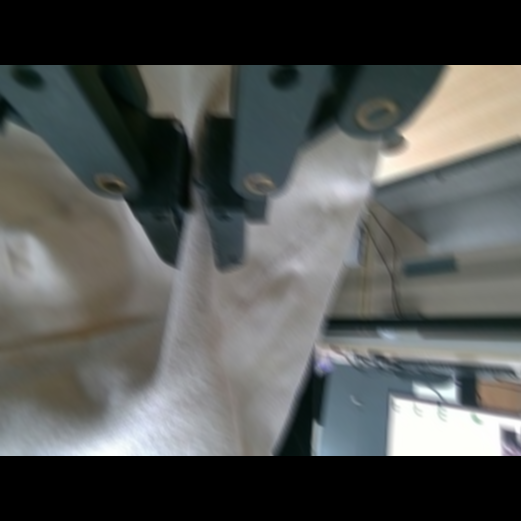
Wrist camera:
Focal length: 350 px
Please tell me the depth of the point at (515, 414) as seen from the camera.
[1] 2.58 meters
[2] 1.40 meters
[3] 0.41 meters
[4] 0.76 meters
[2]

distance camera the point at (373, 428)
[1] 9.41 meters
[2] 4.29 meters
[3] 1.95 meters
[2]

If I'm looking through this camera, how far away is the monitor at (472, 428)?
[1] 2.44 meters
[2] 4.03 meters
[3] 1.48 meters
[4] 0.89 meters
[3]

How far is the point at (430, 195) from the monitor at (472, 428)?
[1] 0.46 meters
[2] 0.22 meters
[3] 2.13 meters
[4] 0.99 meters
[4]

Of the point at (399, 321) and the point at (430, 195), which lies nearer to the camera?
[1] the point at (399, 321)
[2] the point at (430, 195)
[1]

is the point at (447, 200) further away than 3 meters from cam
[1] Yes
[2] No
[2]

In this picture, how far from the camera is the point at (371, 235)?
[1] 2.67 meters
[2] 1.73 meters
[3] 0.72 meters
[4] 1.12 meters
[2]

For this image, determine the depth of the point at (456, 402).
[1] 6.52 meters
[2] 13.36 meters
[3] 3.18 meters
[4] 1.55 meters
[4]

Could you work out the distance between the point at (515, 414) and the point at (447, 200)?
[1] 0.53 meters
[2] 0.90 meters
[2]

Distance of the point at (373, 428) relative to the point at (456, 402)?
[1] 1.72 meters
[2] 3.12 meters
[2]

